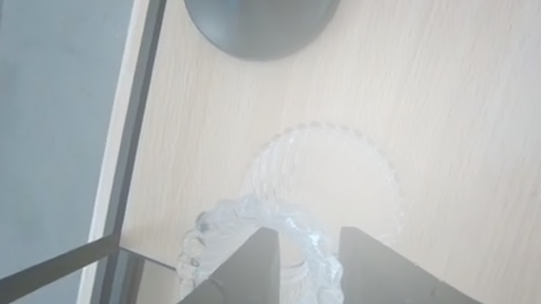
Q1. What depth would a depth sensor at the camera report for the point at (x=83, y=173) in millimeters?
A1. The distance from the camera to the point at (x=83, y=173) is 1271 mm.

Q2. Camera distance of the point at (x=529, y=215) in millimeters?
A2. From the viewpoint of this photo, the point at (x=529, y=215) is 157 mm away.

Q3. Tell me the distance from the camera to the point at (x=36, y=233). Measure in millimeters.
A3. Judging by eye, the point at (x=36, y=233) is 1340 mm from the camera.

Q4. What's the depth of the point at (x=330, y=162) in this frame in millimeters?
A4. Judging by eye, the point at (x=330, y=162) is 177 mm from the camera.

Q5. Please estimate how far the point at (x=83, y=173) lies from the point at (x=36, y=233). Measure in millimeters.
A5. From the point at (x=83, y=173) to the point at (x=36, y=233) it is 279 mm.

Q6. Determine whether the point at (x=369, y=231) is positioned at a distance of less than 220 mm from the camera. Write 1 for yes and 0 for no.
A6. 1

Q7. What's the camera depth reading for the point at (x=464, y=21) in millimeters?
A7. From where the picture was taken, the point at (x=464, y=21) is about 160 mm away.

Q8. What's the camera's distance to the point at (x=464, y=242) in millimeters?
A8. The camera is separated from the point at (x=464, y=242) by 164 mm.

